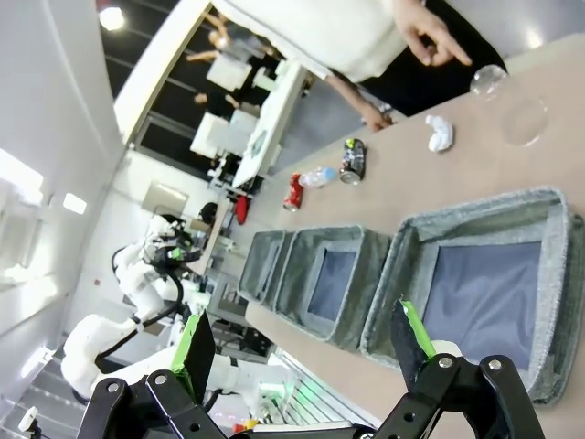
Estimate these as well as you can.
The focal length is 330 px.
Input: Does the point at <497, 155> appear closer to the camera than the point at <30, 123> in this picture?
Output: Yes.
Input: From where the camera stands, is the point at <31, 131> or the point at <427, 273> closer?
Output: The point at <427, 273>.
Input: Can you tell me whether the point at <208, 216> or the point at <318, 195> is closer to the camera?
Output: The point at <318, 195>.
